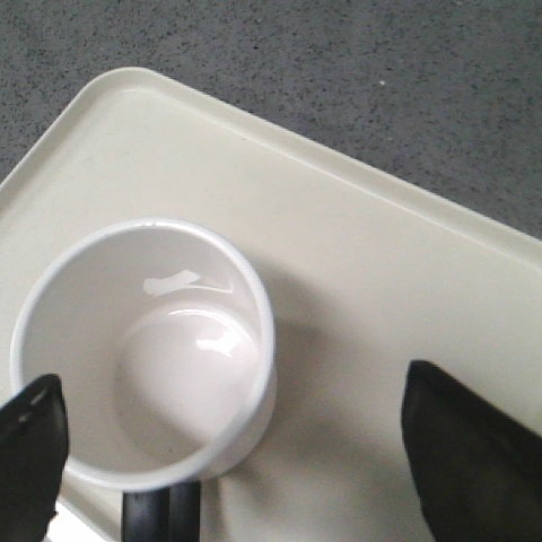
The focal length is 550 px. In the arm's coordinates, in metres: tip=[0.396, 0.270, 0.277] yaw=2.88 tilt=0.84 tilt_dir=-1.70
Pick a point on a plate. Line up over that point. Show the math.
Plate: pixel (403, 272)
Where the gripper would land: (296, 480)
Gap right in the picture ≈ 0.061 m
Gap up in the picture ≈ 0.095 m
Picture right, in the arm's axes = (cos(yaw), sin(yaw)) = (cos(2.88), sin(2.88)) = (-0.966, 0.259)
Picture up, in the arm's axes = (-sin(yaw), cos(yaw)) = (-0.259, -0.966)
Move = gap right · picture right + gap up · picture up = 0.061 · (-0.966, 0.259) + 0.095 · (-0.259, -0.966) = (-0.084, -0.076) m
New position = tip + move = (0.396, 0.270) + (-0.084, -0.076) = (0.312, 0.194) m
Length of the move = √((-0.084)² + (-0.076)²) = 0.113 m
Lined up to begin with (within 0.02 m)? 0.113 ≥ 0.02, so no
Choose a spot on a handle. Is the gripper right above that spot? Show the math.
Handle: pixel (163, 516)
Where the gripper would land: (296, 480)
Gap right in the picture ≈ -0.047 m
Gap up in the picture ≈ -0.015 m
Picture right, in the arm's axes = (cos(yaw), sin(yaw)) = (cos(2.88), sin(2.88)) = (-0.966, 0.259)
Picture up, in the arm's axes = (-sin(yaw), cos(yaw)) = (-0.259, -0.966)
Move = gap right · picture right + gap up · picture up = -0.047 · (-0.966, 0.259) + (-0.015) · (-0.259, -0.966) = (0.049, 0.002) m
New position = tip + move = (0.396, 0.270) + (0.049, 0.002) = (0.445, 0.272) m
Length of the move = √(0.049² + 0.002²) = 0.049 m
Lined up (within 0.02 m)? 0.049 ≥ 0.02, so no
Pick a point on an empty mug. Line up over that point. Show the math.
Empty mug: pixel (145, 351)
Where the gripper would land: (296, 480)
Gap right in the picture ≈ -0.072 m
Gap up in the picture ≈ 0.063 m
Picture right, in the arm's axes = (cos(yaw), sin(yaw)) = (cos(2.88), sin(2.88)) = (-0.966, 0.259)
Picture up, in the arm's axes = (-sin(yaw), cos(yaw)) = (-0.259, -0.966)
Move = gap right · picture right + gap up · picture up = -0.072 · (-0.966, 0.259) + 0.063 · (-0.259, -0.966) = (0.053, -0.080) m
New position = tip + move = (0.396, 0.270) + (0.053, -0.080) = (0.449, 0.190) m
Length of the move = √(0.053² + (-0.080)²) = 0.096 m
Lined up to begin with (within 0.02 m)? 0.096 ≥ 0.02, so no
